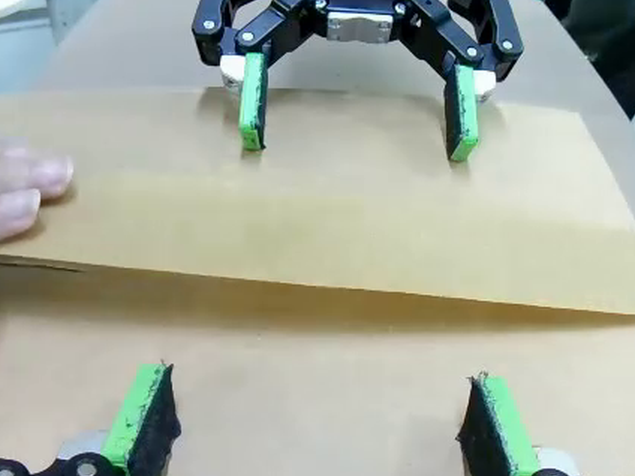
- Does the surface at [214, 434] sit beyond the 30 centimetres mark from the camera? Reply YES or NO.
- NO
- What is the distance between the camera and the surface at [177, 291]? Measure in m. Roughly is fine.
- 0.20 metres
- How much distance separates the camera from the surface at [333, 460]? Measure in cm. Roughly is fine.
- 14 centimetres
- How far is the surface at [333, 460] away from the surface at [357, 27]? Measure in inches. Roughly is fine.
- 8 inches
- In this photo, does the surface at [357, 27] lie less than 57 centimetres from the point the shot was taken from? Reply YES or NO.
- YES
